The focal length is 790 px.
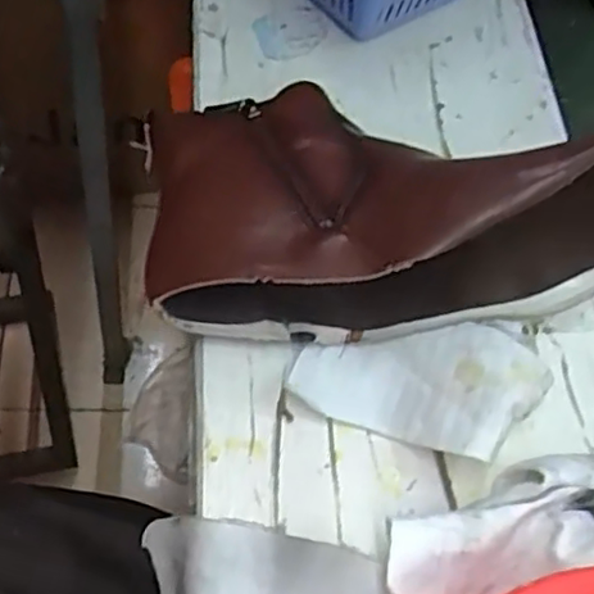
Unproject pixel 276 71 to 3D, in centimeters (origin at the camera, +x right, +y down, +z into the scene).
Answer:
(-1.4, -14.8, 53.4)

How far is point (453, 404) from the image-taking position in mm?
381

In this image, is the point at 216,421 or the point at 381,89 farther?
the point at 381,89

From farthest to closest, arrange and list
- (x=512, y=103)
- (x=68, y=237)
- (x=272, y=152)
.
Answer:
(x=68, y=237) → (x=512, y=103) → (x=272, y=152)

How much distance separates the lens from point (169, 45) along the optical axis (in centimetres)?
110.4

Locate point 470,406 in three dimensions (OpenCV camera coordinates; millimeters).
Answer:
(81, 52, 373)

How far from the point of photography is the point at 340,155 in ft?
1.376

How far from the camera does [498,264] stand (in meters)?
0.405

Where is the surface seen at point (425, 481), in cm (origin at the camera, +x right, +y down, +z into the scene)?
(6.2, 9.0, 38.2)

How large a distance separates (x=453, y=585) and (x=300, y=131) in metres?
0.247

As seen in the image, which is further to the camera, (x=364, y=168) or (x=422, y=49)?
(x=422, y=49)

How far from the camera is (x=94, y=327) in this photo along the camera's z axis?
48.83 inches

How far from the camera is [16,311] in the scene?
1200 mm

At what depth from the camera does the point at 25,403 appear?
46.54 inches

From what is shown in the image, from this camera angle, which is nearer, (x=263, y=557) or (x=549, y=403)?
(x=263, y=557)

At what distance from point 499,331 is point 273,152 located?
15.0 cm

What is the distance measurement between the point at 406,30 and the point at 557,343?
246 mm

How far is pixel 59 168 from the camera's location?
1.293 metres

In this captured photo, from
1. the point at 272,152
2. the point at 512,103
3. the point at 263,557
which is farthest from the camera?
the point at 512,103

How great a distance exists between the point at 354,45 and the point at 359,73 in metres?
0.027

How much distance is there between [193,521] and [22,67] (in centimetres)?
102.5

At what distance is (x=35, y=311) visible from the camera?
118.7 cm

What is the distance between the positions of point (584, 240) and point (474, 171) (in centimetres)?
7.6
